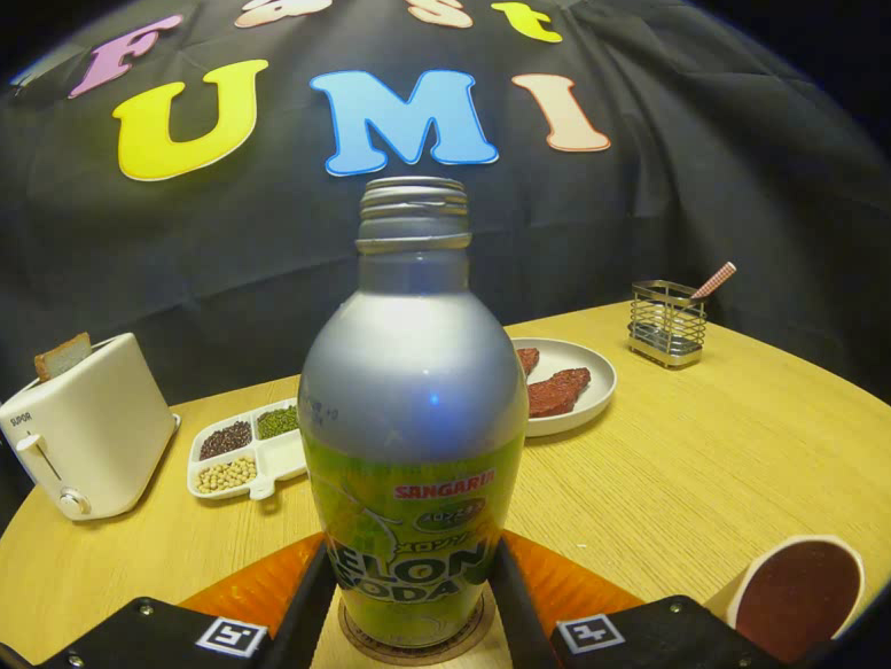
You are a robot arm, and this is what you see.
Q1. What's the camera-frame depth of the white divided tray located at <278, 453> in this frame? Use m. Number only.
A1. 0.302

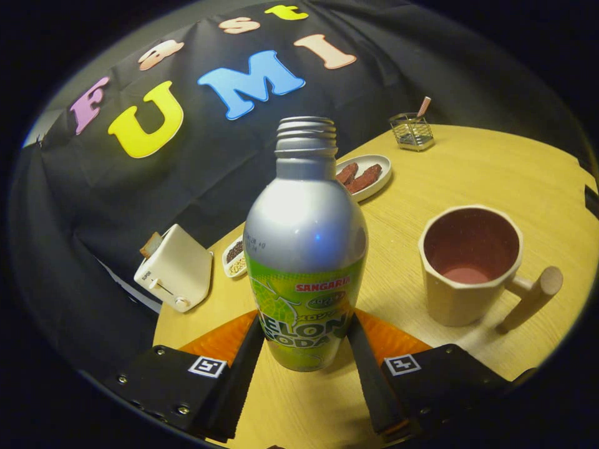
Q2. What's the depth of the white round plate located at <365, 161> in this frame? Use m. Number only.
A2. 0.446

